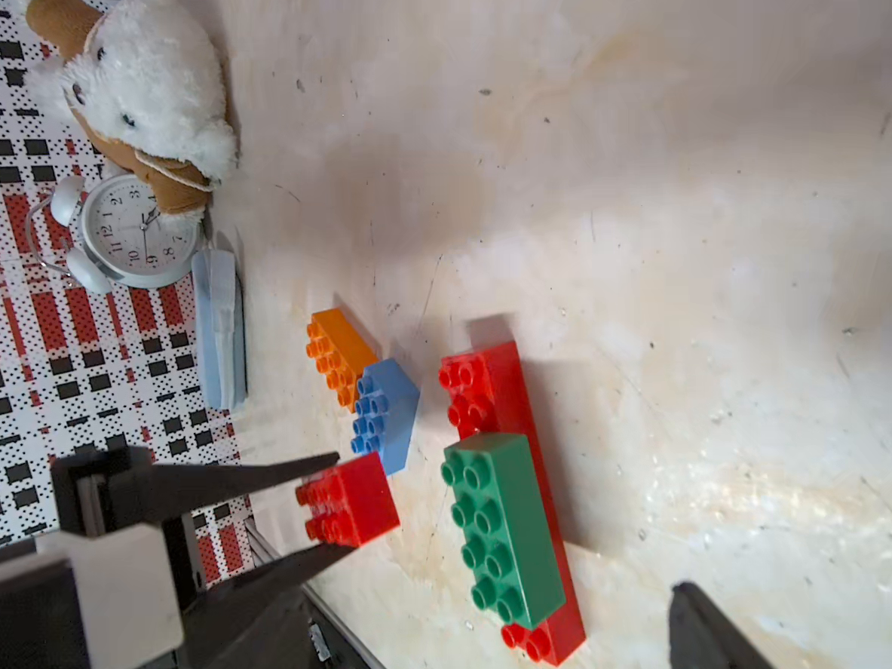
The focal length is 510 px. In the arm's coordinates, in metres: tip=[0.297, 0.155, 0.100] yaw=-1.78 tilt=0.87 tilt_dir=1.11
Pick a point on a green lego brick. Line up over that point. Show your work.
Green lego brick: at (498, 512)
Going straight down, the gripper lands at: (719, 454)
Error right in the picture ≈ -0.061 m
Error up in the picture ≈ -0.034 m
Picture right, in the arm's axes = (cos(yaw), sin(yaw)) = (cos(-1.78), sin(-1.78)) = (-0.208, -0.978)
Picture up, in the arm's axes = (-sin(yaw), cos(yaw)) = (0.978, -0.208)
Move = error right × picture right + error up × picture up = -0.061 × (-0.208, -0.978) + (-0.034) × (0.978, -0.208) = (-0.021, 0.067) m
Target = tip + move = (0.297, 0.155) + (-0.021, 0.067) = (0.276, 0.222) m
Length of the move = √((-0.021)² + 0.067²) = 0.070 m
Lined up before the move (within 0.02 m)? 0.070 ≥ 0.02, so no
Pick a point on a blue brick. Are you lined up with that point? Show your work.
Blue brick: at (388, 396)
Going straight down, the gripper lands at: (719, 454)
Error right in the picture ≈ -0.173 m
Error up in the picture ≈ -0.032 m, ignoring height (the point only appears above the landing spot because of the viewpoint)
Picture right, in the arm's axes = (cos(yaw), sin(yaw)) = (cos(-1.78), sin(-1.78)) = (-0.208, -0.978)
Picture up, in the arm's axes = (-sin(yaw), cos(yaw)) = (0.978, -0.208)
Move = error right × picture right + error up × picture up = -0.173 × (-0.208, -0.978) + (-0.032) × (0.978, -0.208) = (0.005, 0.176) m
Target = tip + move = (0.297, 0.155) + (0.005, 0.176) = (0.302, 0.331) m
Length of the move = √(0.005² + 0.176²) = 0.176 m
Lined up (within 0.02 m)? 0.176 ≥ 0.02, so no
